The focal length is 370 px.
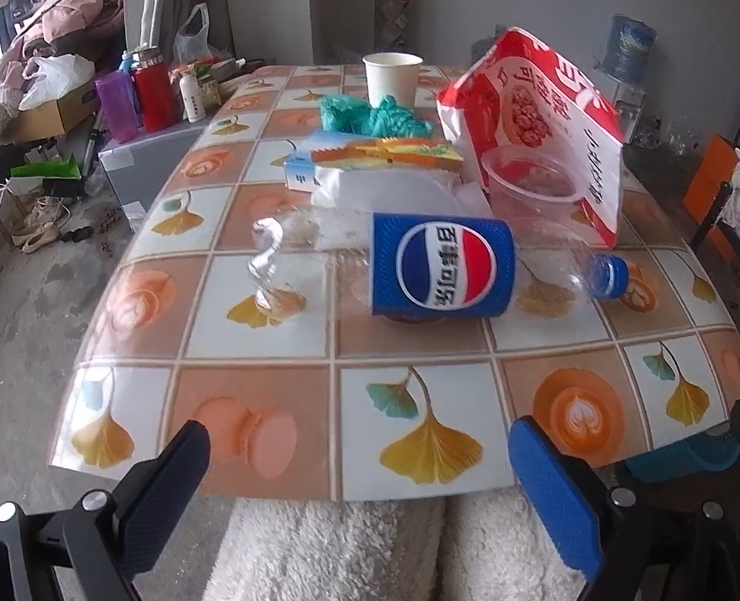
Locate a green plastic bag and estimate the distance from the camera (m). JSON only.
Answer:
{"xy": [372, 116], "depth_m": 0.353}

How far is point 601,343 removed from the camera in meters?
0.22

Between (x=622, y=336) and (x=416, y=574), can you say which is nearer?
(x=416, y=574)

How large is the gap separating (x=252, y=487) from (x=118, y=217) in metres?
1.36

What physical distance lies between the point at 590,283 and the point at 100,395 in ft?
1.13

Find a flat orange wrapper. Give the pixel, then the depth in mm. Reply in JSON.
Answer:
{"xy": [390, 152], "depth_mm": 228}

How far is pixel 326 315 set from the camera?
0.24 metres

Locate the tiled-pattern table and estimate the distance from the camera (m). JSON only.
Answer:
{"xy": [252, 372], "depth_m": 0.207}

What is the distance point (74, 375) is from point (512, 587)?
325mm

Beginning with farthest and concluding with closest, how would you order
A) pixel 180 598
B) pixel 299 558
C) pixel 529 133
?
pixel 180 598
pixel 529 133
pixel 299 558

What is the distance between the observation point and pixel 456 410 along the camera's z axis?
19.6cm

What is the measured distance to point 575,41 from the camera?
141.0 centimetres

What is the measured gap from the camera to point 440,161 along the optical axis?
224 mm

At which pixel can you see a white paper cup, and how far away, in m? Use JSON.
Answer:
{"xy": [392, 77], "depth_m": 0.377}

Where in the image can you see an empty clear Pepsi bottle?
(441, 266)

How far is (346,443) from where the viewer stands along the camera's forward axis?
18.3 cm

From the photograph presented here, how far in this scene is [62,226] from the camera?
1.11 meters

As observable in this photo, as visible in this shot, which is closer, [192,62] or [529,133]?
[529,133]

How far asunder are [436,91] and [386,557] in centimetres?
61.6

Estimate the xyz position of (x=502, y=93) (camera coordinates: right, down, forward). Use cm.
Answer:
(11.3, -17.7, 26.5)

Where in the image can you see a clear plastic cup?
(530, 178)

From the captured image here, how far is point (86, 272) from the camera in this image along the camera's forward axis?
3.119ft

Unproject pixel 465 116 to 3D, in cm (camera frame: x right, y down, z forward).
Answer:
(7.3, -14.0, 25.0)
